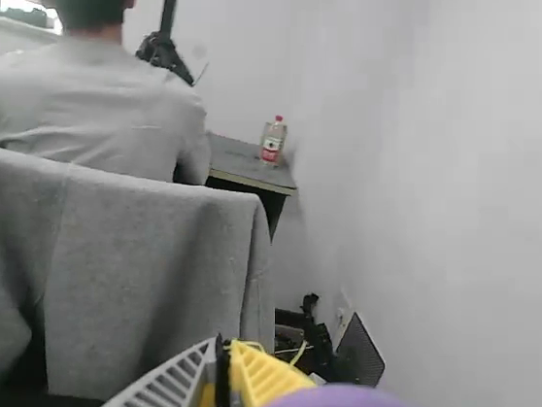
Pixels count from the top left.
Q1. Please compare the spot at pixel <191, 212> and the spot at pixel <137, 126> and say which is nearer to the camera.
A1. The spot at pixel <191, 212>, I think.

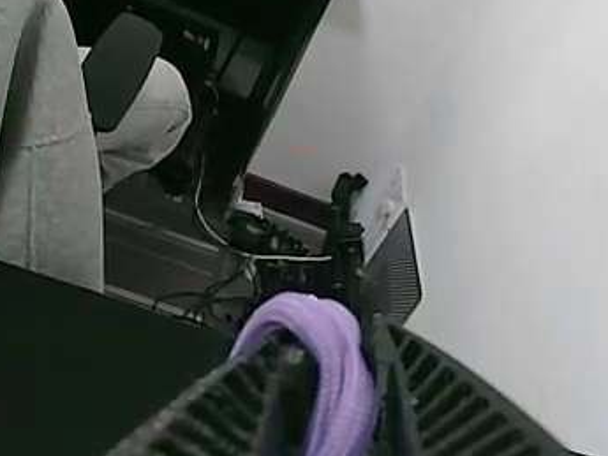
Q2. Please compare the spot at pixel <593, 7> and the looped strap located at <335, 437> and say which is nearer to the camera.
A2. The looped strap located at <335, 437>, I think.

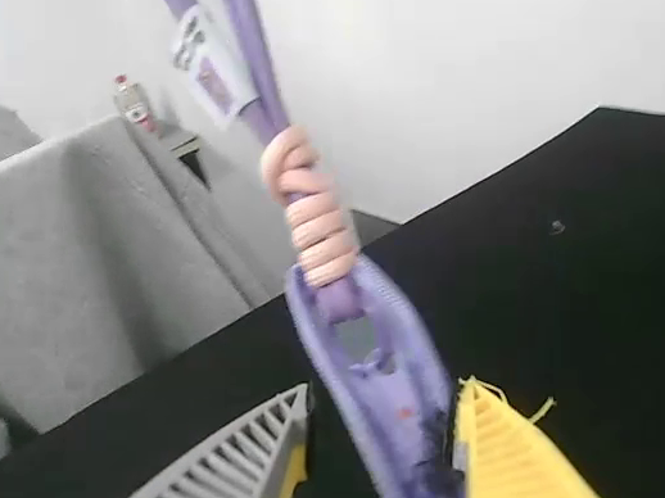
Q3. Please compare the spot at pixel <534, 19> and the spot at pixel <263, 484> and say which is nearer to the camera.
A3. The spot at pixel <263, 484>, I think.

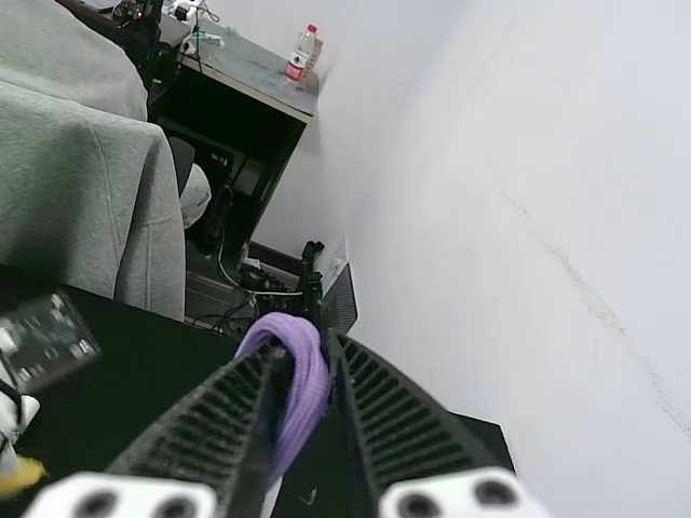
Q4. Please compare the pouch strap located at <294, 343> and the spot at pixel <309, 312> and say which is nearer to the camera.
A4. The pouch strap located at <294, 343>, I think.

